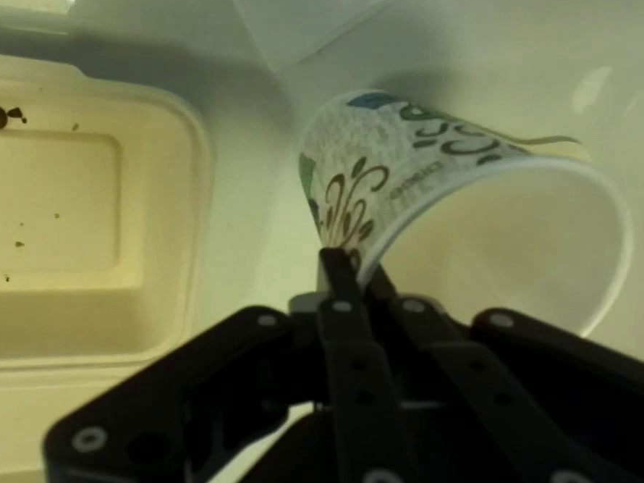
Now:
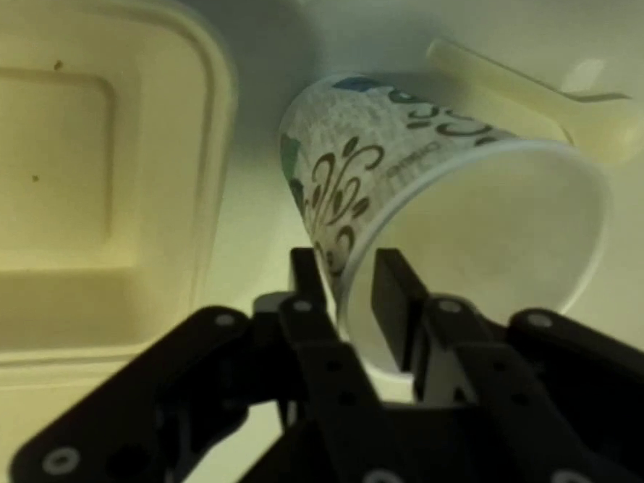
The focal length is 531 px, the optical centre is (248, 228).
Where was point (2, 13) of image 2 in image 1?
[31, 89]
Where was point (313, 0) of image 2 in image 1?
[284, 69]
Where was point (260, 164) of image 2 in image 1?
[244, 200]
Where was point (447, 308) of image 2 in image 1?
on the gripper
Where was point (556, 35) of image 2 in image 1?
[500, 89]
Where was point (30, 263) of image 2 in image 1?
[53, 284]
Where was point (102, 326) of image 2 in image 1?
[111, 336]
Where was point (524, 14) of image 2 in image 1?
[469, 73]
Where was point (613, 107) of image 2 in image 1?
[558, 147]
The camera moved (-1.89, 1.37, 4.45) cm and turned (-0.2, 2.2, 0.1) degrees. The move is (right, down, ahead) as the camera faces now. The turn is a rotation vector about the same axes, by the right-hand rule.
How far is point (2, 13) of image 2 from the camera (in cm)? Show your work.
Same point in image 1: (31, 89)
Lens distortion: small
With the camera's turn undone = (31, 89) rotated by (0.2, -2.2, -0.1) degrees = (6, 85)
Shift in y = 85 - 13 = 72 px
Pixels from centre = 85 - 228 = -143 px
Depth = (focal length * move down - pixels from centre * move ahead) / shift = (531 * 1.37 - (-143) * 4.45) / 72 = (727.47 - (-636.35)) / 72 = 1363.82 / 72 = 18.9 cm
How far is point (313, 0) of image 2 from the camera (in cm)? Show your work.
Same point in image 1: (284, 69)
Lens distortion: small
With the camera's turn undone = (284, 69) rotated by (0.2, -2.2, -0.1) degrees = (263, 67)
Shift in y = 67 - 0 = 67 px
Pixels from centre = 67 - 228 = -161 px
Depth = (focal length * move down - pixels from centre * move ahead) / shift = (531 * 1.37 - (-161) * 4.45) / 67 = (727.47 - (-716.45)) / 67 = 1443.92 / 67 = 21.6 cm
